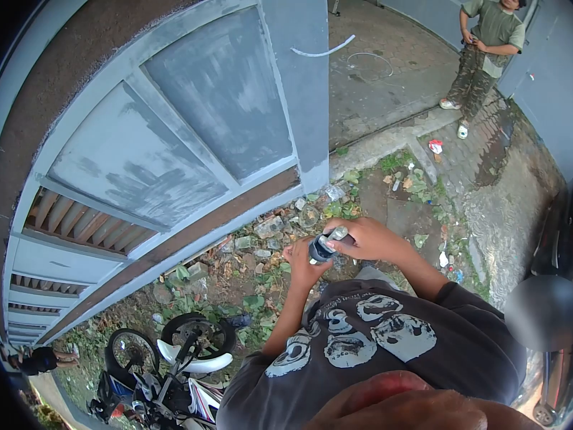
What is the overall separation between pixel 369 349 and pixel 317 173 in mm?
1152

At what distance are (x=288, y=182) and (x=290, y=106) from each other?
0.627 meters

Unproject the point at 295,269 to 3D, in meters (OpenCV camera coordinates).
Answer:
(0.022, 0.136, 0.539)

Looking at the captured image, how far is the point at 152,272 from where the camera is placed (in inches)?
58.81

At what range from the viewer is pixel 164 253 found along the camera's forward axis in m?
1.333

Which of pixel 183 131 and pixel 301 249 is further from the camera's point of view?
pixel 183 131

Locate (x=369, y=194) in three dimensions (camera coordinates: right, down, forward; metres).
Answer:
(0.622, -0.154, 1.561)

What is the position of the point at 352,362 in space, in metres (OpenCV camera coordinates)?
(0.079, 0.190, 0.225)

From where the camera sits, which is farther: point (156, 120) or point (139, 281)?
point (139, 281)

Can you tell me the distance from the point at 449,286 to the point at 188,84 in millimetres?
796

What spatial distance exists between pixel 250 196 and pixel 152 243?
0.670 metres

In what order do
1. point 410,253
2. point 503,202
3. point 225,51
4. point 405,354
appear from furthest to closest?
point 503,202, point 225,51, point 410,253, point 405,354

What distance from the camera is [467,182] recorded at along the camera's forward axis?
144.4 cm

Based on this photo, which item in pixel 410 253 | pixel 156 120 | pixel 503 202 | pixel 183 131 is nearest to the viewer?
pixel 410 253

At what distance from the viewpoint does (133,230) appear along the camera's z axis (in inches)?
37.68

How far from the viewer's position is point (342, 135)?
5.469 feet

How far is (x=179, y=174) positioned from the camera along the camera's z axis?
0.803m

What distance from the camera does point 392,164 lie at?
1.579m

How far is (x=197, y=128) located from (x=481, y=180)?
2.227 metres

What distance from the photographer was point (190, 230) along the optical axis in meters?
1.301

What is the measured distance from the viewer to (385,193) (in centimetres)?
156.7

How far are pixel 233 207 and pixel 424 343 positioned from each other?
3.974 feet

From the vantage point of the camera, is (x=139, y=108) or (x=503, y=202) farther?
(x=503, y=202)
